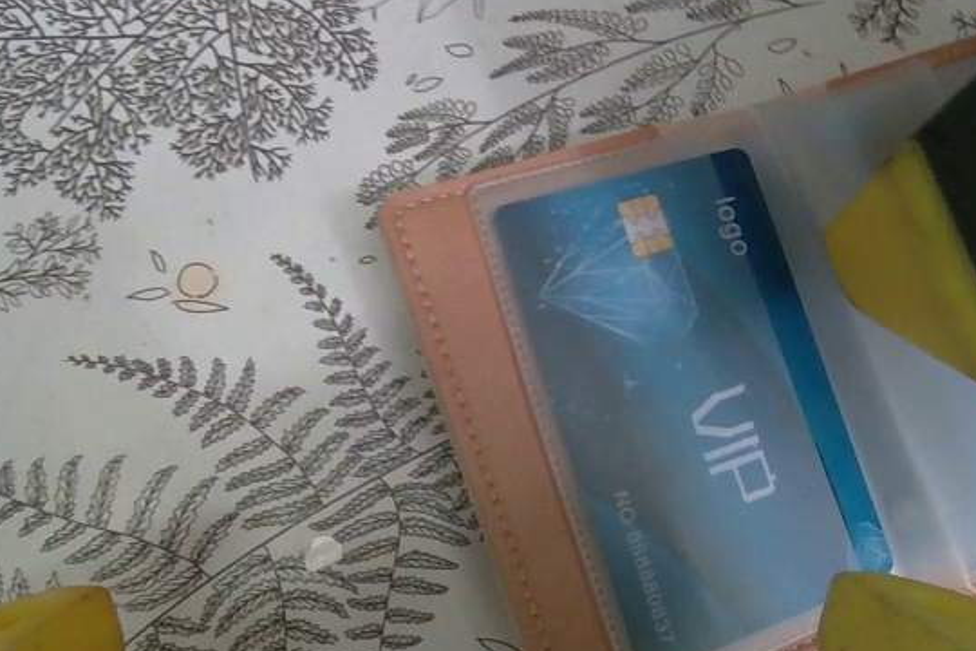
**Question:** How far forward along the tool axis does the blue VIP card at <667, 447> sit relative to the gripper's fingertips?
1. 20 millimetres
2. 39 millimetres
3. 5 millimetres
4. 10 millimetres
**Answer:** 2. 39 millimetres

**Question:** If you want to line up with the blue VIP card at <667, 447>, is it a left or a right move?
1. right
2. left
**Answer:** 1. right

